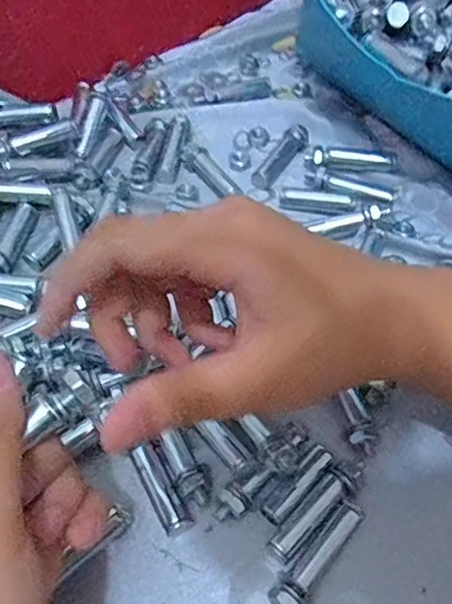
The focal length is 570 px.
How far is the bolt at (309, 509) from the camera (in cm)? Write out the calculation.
Opposite edges: (356, 466), (271, 554)
Actual size ≈ 5.1 cm
Size in the image = √((356 − 271)² + (554 − 466)²) = 122 px
Depth = focal length × actual size ÷ size in the image = 570 × 5.1 ÷ 122 = 23.8 cm
